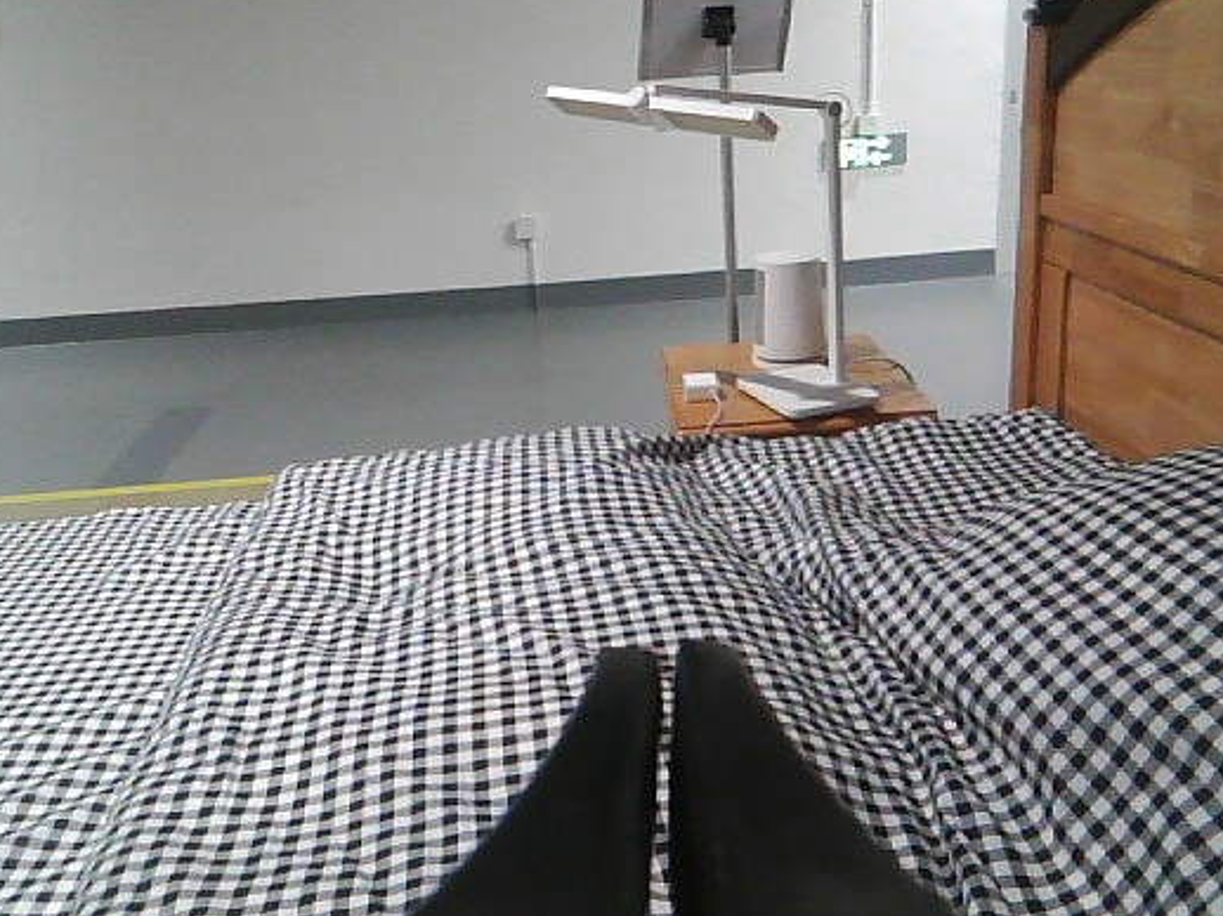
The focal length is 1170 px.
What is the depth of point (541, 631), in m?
0.998
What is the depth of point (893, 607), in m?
0.982
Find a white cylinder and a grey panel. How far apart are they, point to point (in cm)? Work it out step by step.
White cylinder: at (787, 303), depth ≈ 197.2 cm
Grey panel: at (716, 17), depth ≈ 214.0 cm
Offset in the image plane ≈ 55.2 cm
Depth offset = 214.0 − 197.2 = 16.8 cm
Straight-line distance = √(offset in the image plane² + depth offset²) = √(55.2² + 16.8²) = 57.7 cm
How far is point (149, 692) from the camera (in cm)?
111.4
